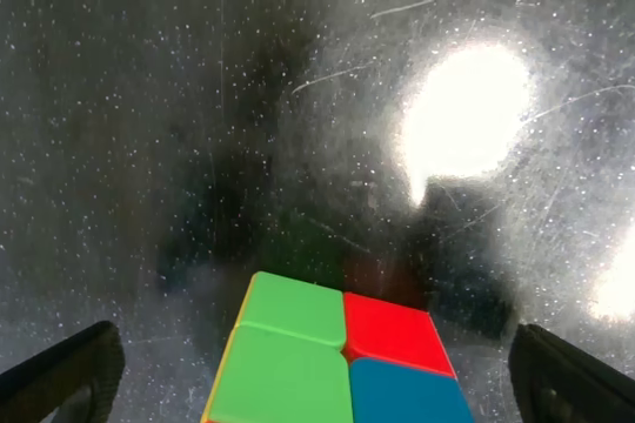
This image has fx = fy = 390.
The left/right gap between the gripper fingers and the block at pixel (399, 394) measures 0.8 inches to the right.
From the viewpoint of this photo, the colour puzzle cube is 3.3 inches away.
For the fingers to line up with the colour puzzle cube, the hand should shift 0.4 inches to the right.
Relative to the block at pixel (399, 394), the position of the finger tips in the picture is higher.
